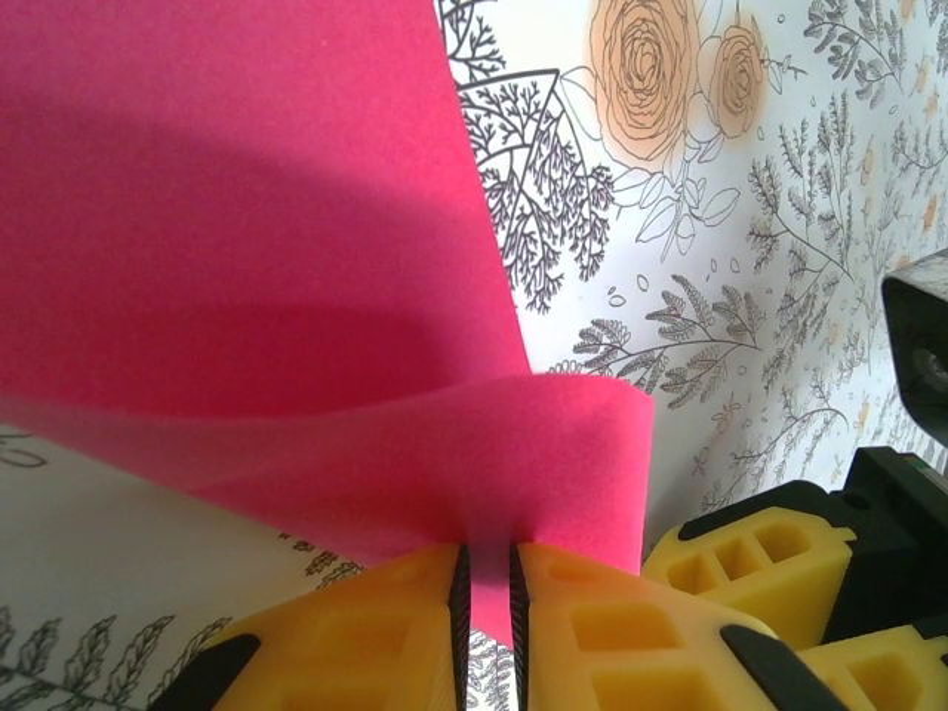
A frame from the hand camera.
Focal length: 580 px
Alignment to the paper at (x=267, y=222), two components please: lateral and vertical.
left by 2.7 cm, up by 5.6 cm
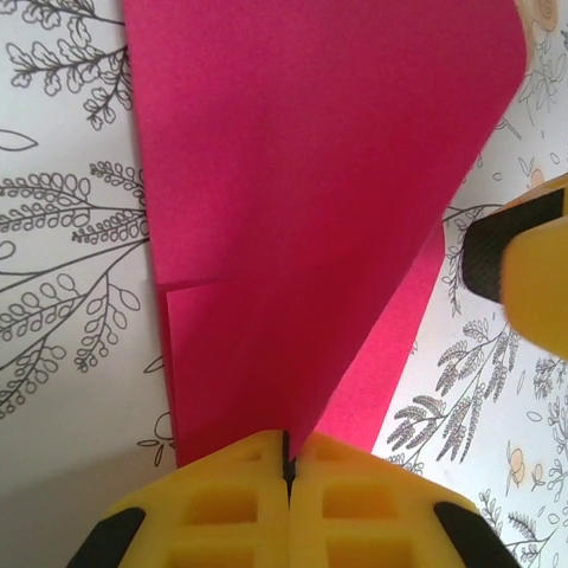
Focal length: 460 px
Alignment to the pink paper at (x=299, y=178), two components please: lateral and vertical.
right by 0.3 cm, up by 4.8 cm
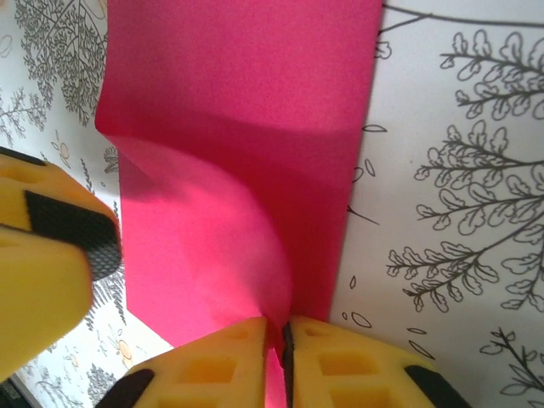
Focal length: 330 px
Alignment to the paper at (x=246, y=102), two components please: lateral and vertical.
left by 0.8 cm, up by 5.9 cm
